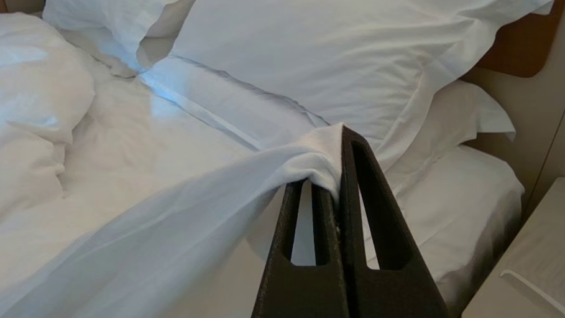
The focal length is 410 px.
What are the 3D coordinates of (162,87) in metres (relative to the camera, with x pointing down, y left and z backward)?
(-0.192, 0.321, -1.086)

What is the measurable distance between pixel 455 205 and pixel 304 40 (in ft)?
1.343

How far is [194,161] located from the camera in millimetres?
851

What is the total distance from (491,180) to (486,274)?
180 mm

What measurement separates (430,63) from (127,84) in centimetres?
85.1

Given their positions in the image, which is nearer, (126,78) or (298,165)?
(298,165)

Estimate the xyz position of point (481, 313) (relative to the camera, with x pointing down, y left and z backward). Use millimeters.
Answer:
(239, -308, -609)

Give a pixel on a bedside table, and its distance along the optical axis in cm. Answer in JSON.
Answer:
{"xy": [549, 280], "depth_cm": 63.9}

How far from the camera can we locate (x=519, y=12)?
0.692 metres

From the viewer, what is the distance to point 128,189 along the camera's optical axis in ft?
2.581

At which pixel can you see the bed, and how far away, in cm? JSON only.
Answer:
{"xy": [456, 211], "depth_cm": 70.2}

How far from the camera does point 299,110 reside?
2.618 feet

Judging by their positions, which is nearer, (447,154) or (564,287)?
(564,287)

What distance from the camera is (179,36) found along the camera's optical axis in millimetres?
1078

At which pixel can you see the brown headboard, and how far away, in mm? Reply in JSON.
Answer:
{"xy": [530, 40], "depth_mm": 779}

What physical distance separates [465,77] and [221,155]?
0.578m

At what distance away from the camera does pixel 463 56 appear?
690 mm

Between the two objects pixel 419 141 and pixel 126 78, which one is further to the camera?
pixel 126 78

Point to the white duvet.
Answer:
(114,243)

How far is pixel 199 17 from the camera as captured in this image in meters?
1.010

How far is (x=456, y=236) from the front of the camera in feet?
2.219
